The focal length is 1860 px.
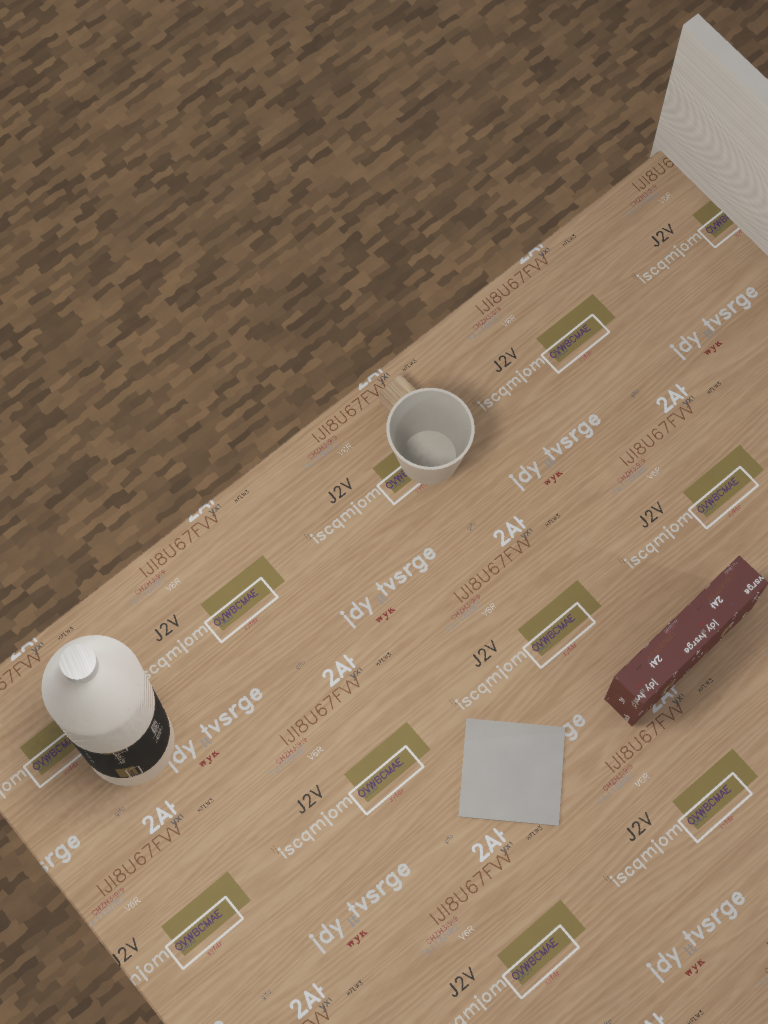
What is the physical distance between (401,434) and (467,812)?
0.387 meters

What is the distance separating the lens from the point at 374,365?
295.8cm

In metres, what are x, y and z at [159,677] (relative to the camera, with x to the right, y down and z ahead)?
(-0.222, 0.164, 1.837)

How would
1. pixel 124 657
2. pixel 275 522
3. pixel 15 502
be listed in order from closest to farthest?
pixel 124 657 < pixel 275 522 < pixel 15 502

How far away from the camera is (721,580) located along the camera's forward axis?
1.769m

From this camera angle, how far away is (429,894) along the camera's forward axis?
1766mm

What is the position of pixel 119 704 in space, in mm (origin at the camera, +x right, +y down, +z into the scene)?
(-224, 163, 1573)

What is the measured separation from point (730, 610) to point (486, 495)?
0.285 metres

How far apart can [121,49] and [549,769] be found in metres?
1.808

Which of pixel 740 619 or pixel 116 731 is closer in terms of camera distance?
pixel 116 731

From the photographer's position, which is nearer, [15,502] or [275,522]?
[275,522]

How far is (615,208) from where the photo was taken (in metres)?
2.004

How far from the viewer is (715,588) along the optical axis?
5.794 feet

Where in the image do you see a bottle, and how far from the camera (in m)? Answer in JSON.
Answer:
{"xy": [108, 709], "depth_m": 1.568}

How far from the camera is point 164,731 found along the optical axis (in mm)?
1742

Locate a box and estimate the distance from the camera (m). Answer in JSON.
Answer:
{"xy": [685, 640], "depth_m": 1.750}

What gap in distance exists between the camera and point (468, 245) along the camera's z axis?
302.6 centimetres

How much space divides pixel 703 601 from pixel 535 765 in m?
0.228

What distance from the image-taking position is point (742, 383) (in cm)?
193.6
